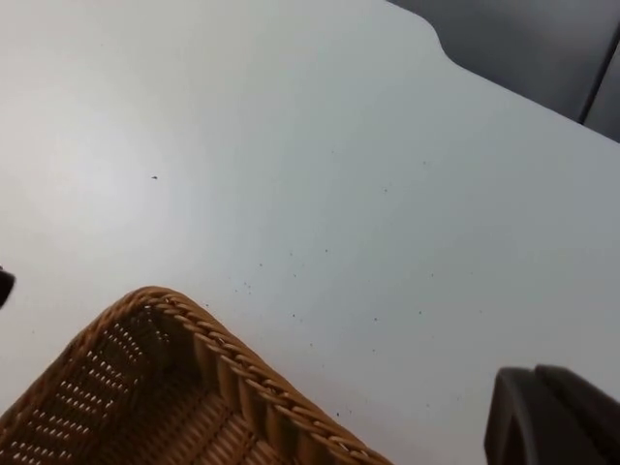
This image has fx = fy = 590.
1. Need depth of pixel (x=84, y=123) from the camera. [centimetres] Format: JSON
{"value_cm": 53.2}
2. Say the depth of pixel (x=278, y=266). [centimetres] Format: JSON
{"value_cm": 44.2}
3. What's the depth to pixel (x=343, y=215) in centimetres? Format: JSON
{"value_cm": 45.6}
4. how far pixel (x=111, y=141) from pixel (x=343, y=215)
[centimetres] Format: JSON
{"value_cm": 21.9}
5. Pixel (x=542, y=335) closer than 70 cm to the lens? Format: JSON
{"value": true}
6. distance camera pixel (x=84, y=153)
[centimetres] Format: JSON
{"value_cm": 51.7}
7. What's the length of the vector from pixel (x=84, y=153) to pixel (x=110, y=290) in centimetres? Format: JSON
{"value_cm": 13.8}
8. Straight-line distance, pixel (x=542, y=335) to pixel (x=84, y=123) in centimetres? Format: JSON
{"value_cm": 41.7}
